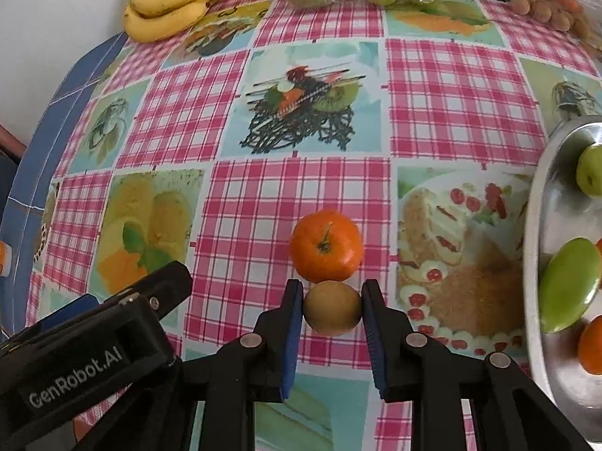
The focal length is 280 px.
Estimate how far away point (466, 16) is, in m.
0.21
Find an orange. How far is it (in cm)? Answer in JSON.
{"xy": [325, 245], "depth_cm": 13.0}
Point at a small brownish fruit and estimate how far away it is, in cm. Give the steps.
Pixel: (332, 307)
Opposite edges: (332, 280), (332, 337)
Size in pixels = 337 - 280 = 57 px
True size ≈ 2.4 cm
Distance = focal length × true size / size in pixels = 280 × 2.4 / 57 = 11.8 cm
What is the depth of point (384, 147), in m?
0.17
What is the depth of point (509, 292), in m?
0.13
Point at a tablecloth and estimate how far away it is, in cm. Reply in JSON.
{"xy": [457, 94], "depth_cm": 18.0}
